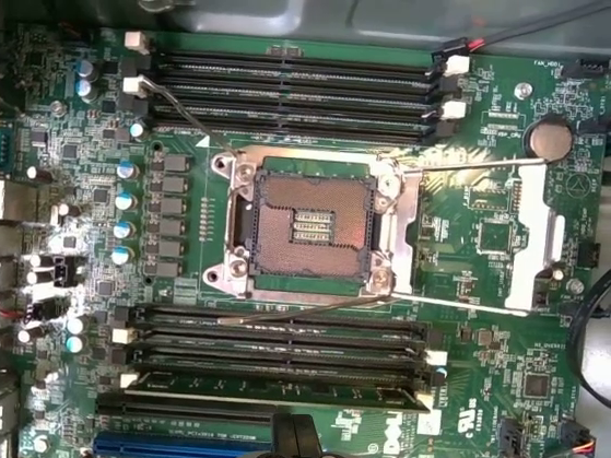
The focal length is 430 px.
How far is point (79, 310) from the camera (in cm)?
21.8
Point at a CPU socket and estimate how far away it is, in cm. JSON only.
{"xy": [296, 224], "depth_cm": 21.4}
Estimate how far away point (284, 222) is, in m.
0.21
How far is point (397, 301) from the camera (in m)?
0.22
